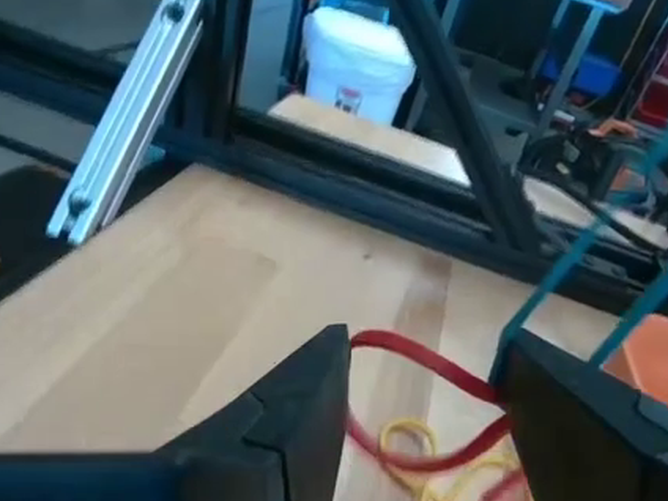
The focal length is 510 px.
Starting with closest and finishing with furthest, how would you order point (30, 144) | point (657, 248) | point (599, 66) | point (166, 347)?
point (166, 347)
point (30, 144)
point (657, 248)
point (599, 66)

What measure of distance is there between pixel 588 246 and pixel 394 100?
1.697 metres

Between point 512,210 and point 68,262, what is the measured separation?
0.799 ft

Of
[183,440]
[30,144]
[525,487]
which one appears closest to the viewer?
[183,440]

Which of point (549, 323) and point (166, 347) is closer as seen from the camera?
point (166, 347)

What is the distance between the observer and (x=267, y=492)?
0.054 meters

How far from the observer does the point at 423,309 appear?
27.9 centimetres

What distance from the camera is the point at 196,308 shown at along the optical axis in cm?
24.3

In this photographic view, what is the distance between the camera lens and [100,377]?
0.663 ft

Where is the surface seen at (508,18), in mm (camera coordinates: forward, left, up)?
(2907, -1013, 1349)

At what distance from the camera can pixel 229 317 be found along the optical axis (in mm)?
242

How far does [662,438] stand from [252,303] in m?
0.211

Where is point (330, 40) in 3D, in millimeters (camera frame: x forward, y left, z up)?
(1883, 10, 766)

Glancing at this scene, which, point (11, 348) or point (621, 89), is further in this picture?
point (621, 89)

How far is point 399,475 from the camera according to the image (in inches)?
7.61

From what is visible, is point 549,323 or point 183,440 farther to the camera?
point 549,323

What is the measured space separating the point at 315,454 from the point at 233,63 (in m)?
0.291

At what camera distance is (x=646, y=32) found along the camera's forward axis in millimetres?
3085

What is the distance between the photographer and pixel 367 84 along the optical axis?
1.909 meters

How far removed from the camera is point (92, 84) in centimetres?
37.4

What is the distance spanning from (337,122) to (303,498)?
1.372 feet

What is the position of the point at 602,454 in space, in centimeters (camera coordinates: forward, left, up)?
(6.4, -3.5, -2.7)

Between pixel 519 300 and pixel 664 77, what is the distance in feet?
11.904
